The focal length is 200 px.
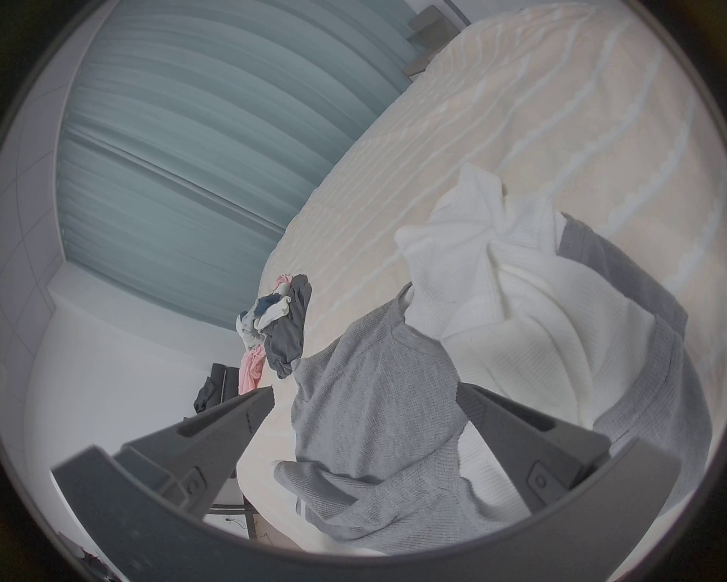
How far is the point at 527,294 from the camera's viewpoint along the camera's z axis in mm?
131

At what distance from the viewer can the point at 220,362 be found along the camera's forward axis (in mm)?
1875

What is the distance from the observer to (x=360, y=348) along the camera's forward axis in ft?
0.913

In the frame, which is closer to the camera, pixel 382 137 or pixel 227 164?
pixel 382 137

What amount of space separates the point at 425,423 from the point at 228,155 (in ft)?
5.086

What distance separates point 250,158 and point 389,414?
4.803ft

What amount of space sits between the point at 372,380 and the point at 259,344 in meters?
0.548

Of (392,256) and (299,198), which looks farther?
(299,198)

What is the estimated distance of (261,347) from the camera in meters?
0.630

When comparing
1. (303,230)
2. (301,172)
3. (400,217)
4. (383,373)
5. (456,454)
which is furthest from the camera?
(301,172)

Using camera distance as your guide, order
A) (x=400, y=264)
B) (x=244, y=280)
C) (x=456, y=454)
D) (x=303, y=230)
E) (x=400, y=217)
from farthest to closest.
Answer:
(x=244, y=280)
(x=303, y=230)
(x=400, y=217)
(x=400, y=264)
(x=456, y=454)

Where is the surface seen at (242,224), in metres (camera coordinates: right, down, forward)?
(-0.899, -0.494, 1.273)

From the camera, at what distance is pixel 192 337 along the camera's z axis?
1.743 meters

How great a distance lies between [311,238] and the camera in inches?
28.61

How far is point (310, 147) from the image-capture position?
103.5 centimetres

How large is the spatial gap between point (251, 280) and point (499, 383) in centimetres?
191.8

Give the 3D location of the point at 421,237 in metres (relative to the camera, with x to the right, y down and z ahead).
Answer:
(0.074, -0.069, 0.239)

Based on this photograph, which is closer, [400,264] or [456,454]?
[456,454]

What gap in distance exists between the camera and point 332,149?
42.33 inches

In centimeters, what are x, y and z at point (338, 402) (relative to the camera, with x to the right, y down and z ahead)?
(-3.8, 17.0, 27.4)

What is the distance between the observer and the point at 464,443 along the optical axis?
0.132 metres

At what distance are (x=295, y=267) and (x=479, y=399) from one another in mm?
749

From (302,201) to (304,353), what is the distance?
1.196 meters
